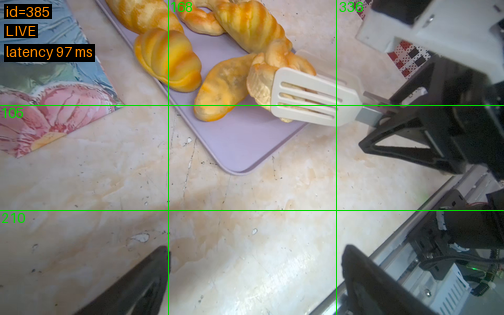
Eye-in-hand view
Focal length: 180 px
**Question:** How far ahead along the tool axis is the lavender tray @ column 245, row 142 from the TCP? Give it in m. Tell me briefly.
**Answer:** Roughly 0.184 m ahead of the tips.

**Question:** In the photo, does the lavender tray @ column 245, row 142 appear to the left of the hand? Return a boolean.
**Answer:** True

